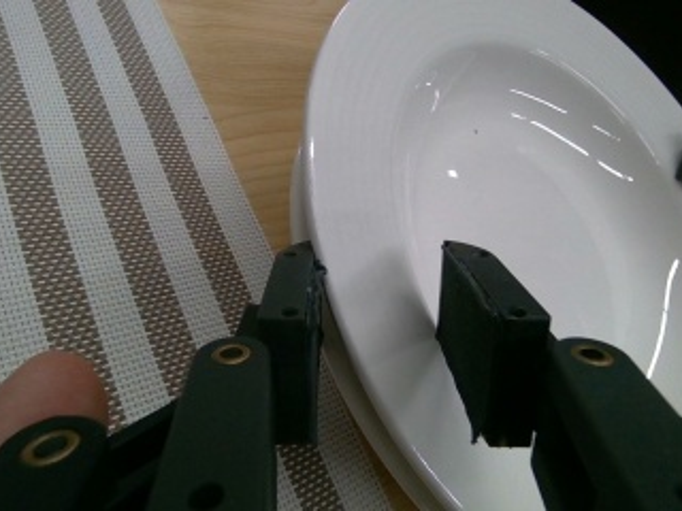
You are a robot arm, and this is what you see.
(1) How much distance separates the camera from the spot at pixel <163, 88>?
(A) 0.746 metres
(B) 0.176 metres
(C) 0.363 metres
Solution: B
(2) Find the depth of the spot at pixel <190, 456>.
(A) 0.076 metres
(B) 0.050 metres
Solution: B
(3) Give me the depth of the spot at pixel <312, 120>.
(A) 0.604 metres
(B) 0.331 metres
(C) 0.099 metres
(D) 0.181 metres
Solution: C
